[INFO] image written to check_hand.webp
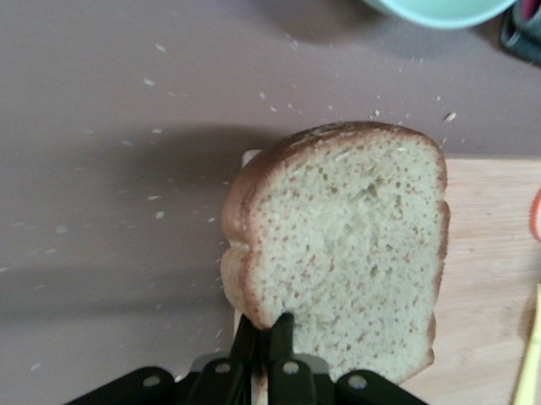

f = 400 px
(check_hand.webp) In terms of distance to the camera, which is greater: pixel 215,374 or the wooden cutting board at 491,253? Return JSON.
{"value": "wooden cutting board at 491,253"}
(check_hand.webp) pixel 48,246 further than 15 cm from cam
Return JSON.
{"value": true}
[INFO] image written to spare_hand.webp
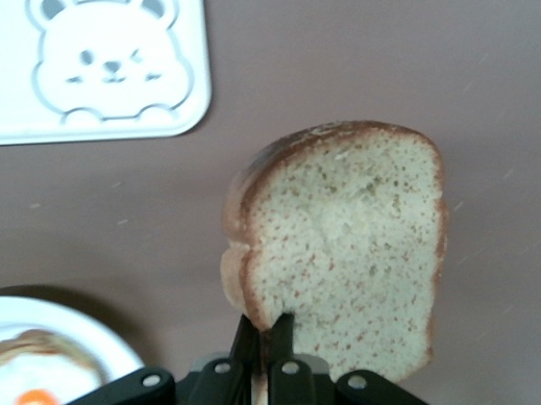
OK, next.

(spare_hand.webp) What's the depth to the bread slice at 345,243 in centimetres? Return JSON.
{"value_cm": 15.7}
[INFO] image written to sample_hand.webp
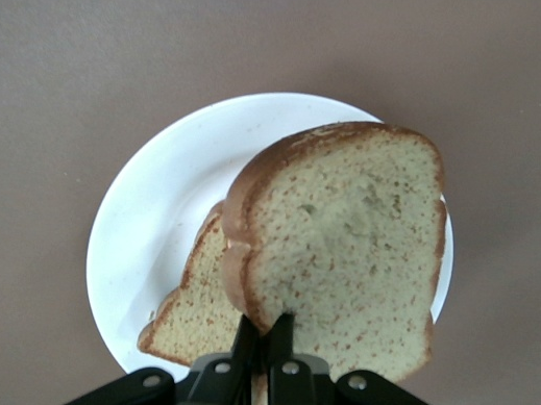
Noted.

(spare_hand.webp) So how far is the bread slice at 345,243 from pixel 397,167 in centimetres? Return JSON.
{"value_cm": 3.8}
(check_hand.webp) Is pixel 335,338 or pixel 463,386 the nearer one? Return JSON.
{"value": "pixel 335,338"}
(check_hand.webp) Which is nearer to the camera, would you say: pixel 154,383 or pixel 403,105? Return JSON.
{"value": "pixel 154,383"}
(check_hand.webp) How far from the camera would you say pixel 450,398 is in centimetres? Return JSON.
{"value_cm": 31.3}
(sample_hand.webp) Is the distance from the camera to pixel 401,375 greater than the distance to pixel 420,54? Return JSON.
{"value": false}
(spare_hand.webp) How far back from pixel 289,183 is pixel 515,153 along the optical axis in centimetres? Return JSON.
{"value_cm": 21.6}
